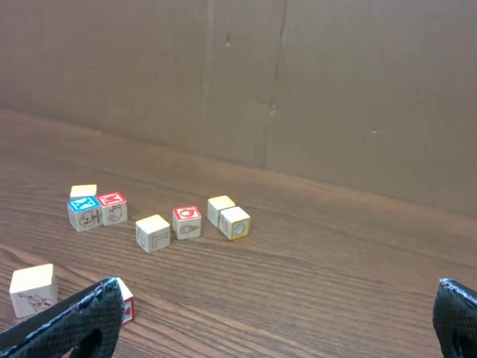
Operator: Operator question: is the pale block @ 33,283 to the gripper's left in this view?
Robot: yep
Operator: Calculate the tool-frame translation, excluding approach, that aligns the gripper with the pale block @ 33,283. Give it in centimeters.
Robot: Left 21.6 cm, down 13.2 cm.
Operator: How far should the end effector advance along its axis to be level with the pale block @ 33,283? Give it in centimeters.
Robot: Roughly 14.4 cm.
